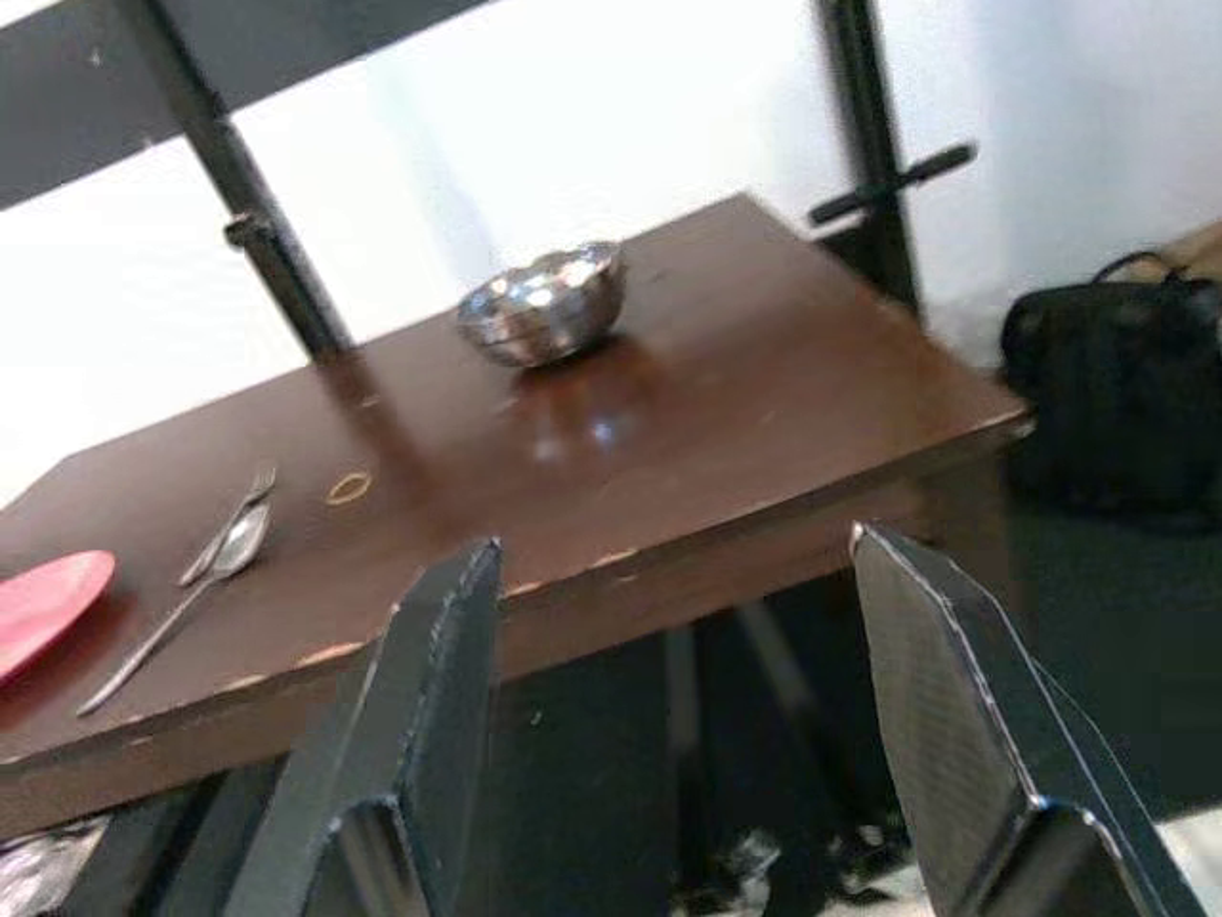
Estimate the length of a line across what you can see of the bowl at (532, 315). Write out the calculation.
True size ≈ 13.1 cm
Edge pixels: (470, 342), (623, 277)
Apparent size = √((623 - 470)² + (342 - 277)²) = 166 px
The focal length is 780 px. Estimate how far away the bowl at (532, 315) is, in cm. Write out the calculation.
Depth = focal length × true size / apparent size = 780 × 13.1 / 166 = 61.6 cm
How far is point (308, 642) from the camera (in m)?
0.415
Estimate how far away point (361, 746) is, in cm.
7.0
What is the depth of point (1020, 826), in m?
0.066
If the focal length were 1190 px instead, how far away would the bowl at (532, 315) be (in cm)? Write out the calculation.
Depth = focal length × true size / apparent size = 1190 × 13.1 / 166 = 93.9 cm
